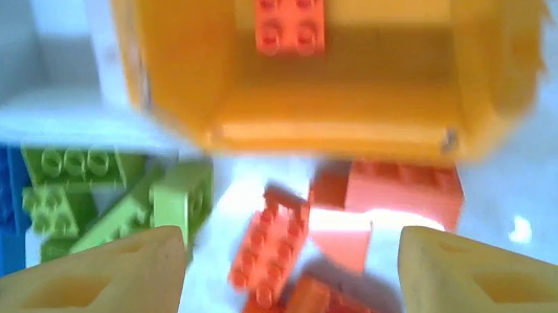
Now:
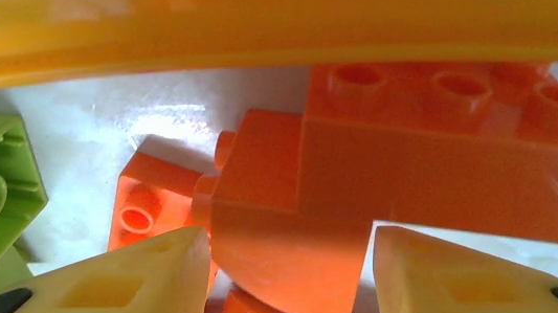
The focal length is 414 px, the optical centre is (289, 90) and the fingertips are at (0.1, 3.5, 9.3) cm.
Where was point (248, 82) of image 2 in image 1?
[319, 161]
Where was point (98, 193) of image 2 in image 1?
[239, 206]
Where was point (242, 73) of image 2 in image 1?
[317, 157]
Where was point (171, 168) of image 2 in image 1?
[282, 194]
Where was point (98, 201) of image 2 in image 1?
[235, 209]
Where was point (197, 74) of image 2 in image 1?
[299, 154]
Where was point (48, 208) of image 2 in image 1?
[213, 211]
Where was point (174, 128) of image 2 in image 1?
[284, 176]
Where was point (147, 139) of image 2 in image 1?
[270, 180]
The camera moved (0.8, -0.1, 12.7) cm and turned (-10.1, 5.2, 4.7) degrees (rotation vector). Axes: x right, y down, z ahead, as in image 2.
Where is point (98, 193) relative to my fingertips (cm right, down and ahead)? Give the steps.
Same point in image 1: (239, 206)
Lens distortion: small
Corrected for the turn = (239, 206) rotated by (10.1, -5.2, -4.7) degrees = (209, 136)
Parallax in x = 209 - 98 = 111 px
Pixels from centre = 209 - 289 = -80 px
Depth = (focal length · move right - pixels from centre · move ahead) / parallax = (414 · 0.8 - (-80) · 12.7) / 111 = (331.2 - (-1016)) / 111 = 1347.2 / 111 = 12.1 cm
Right of the camera = (x - centre x) · depth / focal length = (98 - 289) · 12.1 / 414 = -5.6 cm
Down from the camera = (y - centre y) · depth / focal length = (193 - 90) · 12.1 / 414 = 3.0 cm
Offset = (right, down, depth) - fingertips = (-5.6, 3.0, 12.1) - (0.1, 3.5, 9.3) = (-5.7, -0.5, 2.8) cm
Between the fingers? no
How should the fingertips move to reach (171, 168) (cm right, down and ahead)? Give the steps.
Same point in image 1: (282, 194)
Lens distortion: small
Corrected for the turn = (282, 194) rotated by (10.1, -5.2, -4.7) degrees = (250, 121)
Parallax in x = 250 - 171 = 79 px
Pixels from centre = 250 - 289 = -39 px
Depth = (focal length · move right - pixels from centre · move ahead) / parallax = (414 · 0.8 - (-39) · 12.7) / 79 = (331.2 - (-495.3)) / 79 = 826.5 / 79 = 10.5 cm
Right of the camera = (x - centre x) · depth / focal length = (171 - 289) · 10.5 / 414 = -3.0 cm
Down from the camera = (y - centre y) · depth / focal length = (168 - 90) · 10.5 / 414 = 2.0 cm
Offset = (right, down, depth) - fingertips = (-3.0, 2.0, 10.5) - (0.1, 3.5, 9.3) = (-3.1, -1.5, 1.2) cm
Between the fingers? no
